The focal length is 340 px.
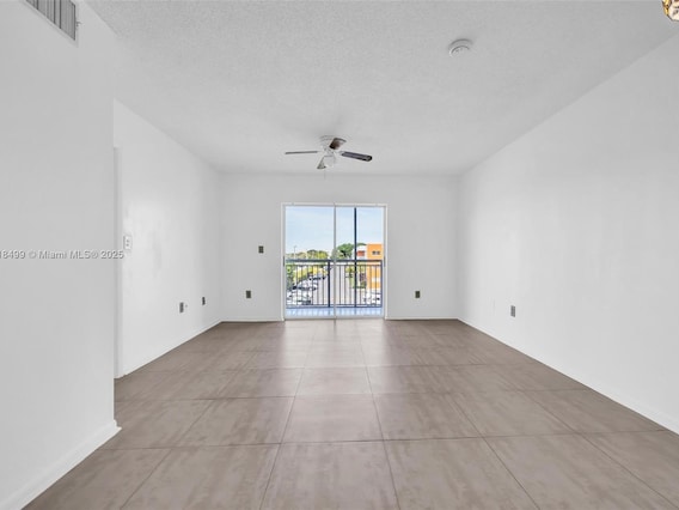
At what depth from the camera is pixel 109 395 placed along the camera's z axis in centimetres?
203

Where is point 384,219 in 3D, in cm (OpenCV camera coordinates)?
(76, -59, 556)

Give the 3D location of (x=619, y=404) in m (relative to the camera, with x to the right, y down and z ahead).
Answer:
(1.99, 1.05, 2.30)

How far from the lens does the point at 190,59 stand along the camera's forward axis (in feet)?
7.46

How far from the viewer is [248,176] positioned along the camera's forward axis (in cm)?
544

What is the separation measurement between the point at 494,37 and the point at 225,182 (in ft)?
14.5

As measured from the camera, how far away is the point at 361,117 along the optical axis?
3168 mm

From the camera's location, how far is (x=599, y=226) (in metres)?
2.53

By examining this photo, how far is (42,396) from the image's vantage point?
1.57 m

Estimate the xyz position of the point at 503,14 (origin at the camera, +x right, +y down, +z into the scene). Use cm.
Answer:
(89, -130, 179)

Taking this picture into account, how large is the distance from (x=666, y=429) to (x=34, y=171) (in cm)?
365

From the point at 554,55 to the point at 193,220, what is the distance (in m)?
4.11

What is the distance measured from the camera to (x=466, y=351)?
3.67 metres

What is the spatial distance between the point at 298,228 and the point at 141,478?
448 centimetres

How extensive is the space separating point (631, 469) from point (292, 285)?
5.42m

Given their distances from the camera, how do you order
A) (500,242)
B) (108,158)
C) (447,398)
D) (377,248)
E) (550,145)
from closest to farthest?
(108,158)
(447,398)
(550,145)
(500,242)
(377,248)

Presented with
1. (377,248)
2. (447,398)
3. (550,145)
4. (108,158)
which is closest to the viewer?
(108,158)

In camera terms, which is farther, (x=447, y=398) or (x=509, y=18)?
(x=447, y=398)

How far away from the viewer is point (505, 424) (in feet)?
6.80

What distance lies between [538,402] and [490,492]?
3.82ft

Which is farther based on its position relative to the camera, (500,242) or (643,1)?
(500,242)

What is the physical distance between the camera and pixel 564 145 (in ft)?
9.60

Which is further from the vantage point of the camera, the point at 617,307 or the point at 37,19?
the point at 617,307
